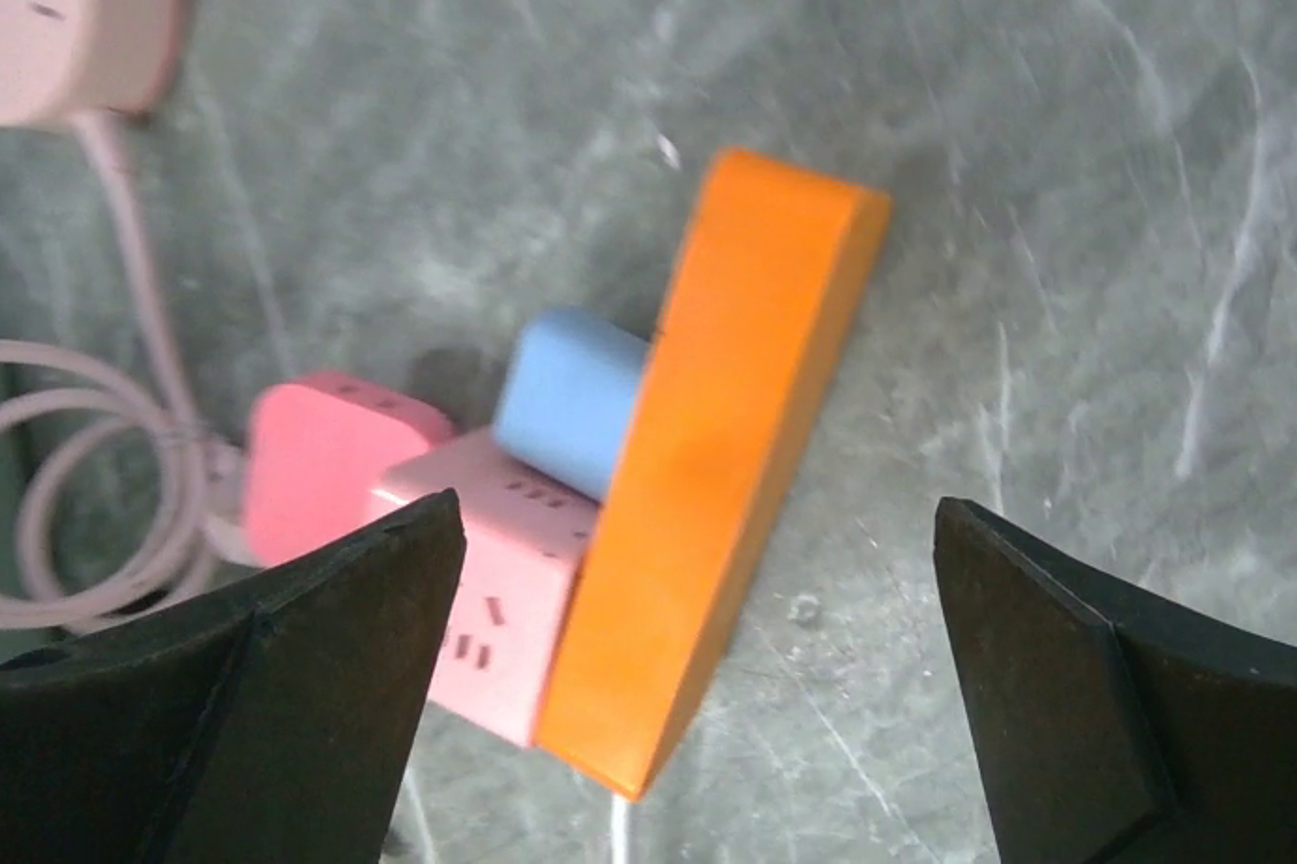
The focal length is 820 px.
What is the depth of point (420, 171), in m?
0.244
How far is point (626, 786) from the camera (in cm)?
19.9
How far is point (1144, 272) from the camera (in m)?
0.190
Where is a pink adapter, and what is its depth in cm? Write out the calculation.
Position in the image: (338, 428)
Opposite edges: (245, 525), (385, 389)
Size in pixels = √((385 - 245)² + (525 - 389)²) = 195 px
Real size ≈ 5.7 cm
Depth = focal length × real size / size in pixels = 820 × 5.7 / 195 = 24.0 cm
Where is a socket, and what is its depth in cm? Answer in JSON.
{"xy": [51, 38], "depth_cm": 24.1}
